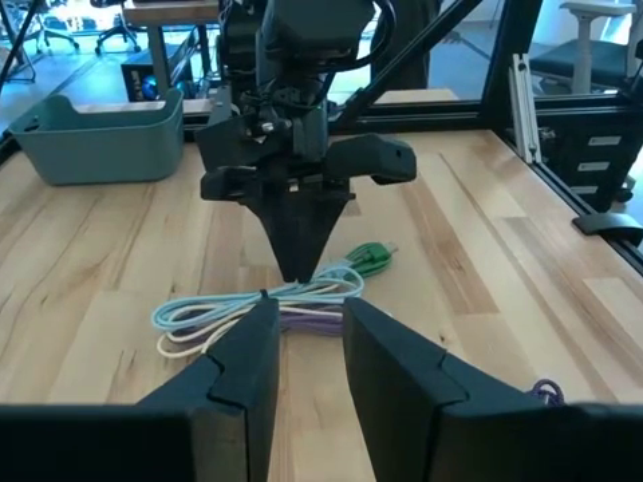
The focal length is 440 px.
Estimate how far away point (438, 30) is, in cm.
56.8
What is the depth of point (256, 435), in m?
0.068
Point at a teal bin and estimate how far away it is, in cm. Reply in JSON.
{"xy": [93, 147], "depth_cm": 54.2}
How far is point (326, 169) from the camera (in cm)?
30.1
